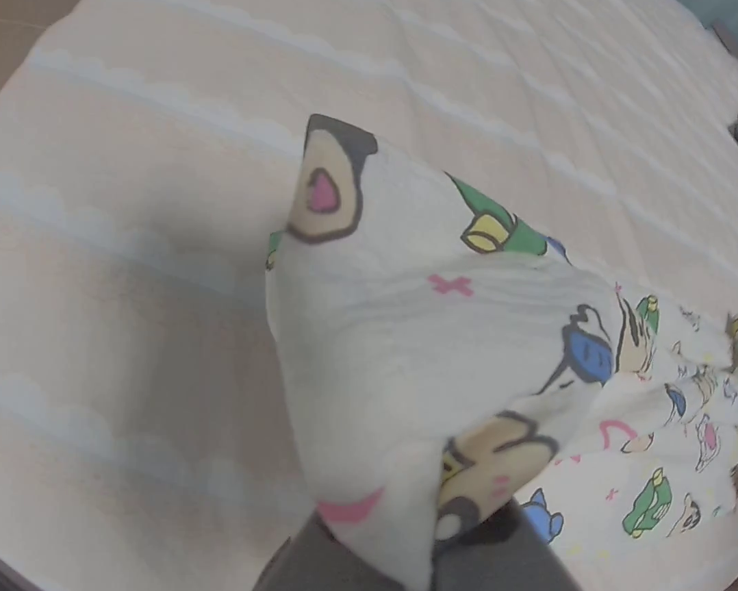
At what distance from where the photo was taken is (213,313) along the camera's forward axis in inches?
5.76

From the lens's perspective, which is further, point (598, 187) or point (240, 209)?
point (598, 187)

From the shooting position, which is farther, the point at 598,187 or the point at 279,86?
the point at 598,187

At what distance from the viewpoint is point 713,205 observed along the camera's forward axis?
30.5 cm

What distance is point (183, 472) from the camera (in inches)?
5.14

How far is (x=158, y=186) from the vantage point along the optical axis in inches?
5.88

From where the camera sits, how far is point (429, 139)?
195mm

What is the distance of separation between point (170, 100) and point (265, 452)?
175 millimetres

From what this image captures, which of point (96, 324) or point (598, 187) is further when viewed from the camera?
point (598, 187)

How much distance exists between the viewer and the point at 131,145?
14.8 cm

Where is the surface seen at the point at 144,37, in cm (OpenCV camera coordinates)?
(-14.2, -14.5, 15.9)

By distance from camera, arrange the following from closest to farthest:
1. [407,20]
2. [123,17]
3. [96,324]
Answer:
[96,324]
[123,17]
[407,20]

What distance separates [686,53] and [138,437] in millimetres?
1004

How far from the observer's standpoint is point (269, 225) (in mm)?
160

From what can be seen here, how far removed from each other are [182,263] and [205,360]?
4.2 centimetres

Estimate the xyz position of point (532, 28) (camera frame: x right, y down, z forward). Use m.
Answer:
(0.159, -0.261, 0.261)

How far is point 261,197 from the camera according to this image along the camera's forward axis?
16.2 cm

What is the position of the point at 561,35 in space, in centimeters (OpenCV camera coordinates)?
(20.4, -27.3, 27.6)

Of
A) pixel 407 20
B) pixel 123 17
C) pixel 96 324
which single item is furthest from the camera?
pixel 407 20

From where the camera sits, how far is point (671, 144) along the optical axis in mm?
298

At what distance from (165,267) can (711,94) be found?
90.5 cm

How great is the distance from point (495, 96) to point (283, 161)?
16.6 cm

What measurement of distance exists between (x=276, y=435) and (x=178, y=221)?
10.1cm
